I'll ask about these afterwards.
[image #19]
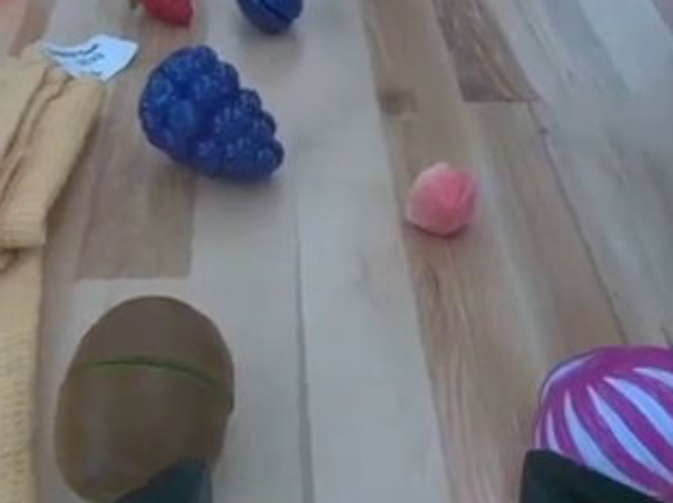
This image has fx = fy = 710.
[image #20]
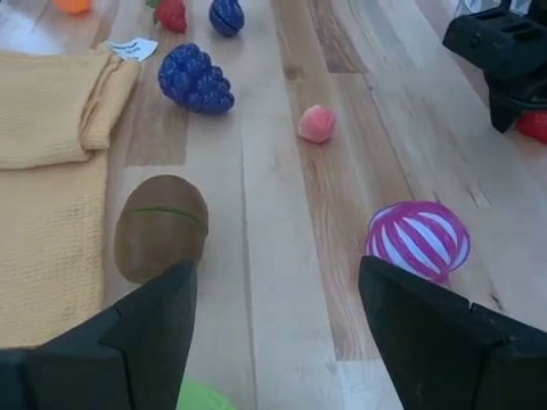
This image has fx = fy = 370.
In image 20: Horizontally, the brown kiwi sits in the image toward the left.
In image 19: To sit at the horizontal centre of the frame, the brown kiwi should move right.
